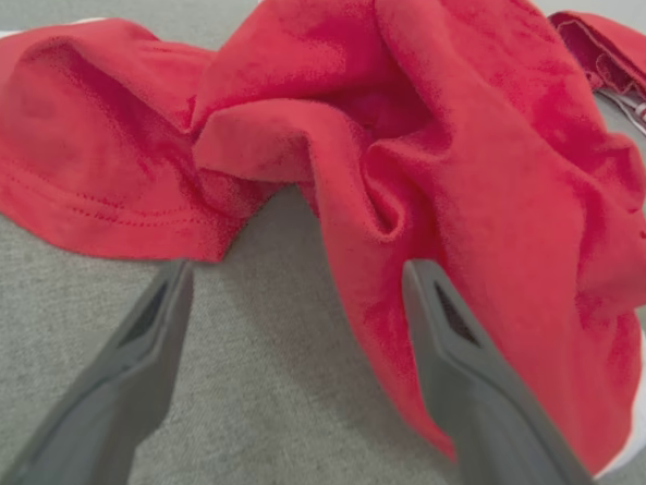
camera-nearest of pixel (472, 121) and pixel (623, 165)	pixel (472, 121)
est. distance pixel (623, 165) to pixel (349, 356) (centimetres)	9.9
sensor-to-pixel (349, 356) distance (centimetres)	17.1
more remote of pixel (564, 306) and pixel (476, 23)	pixel (476, 23)
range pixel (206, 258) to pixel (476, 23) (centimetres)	10.8
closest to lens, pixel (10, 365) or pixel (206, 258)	pixel (10, 365)
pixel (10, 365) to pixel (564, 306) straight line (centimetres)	13.8
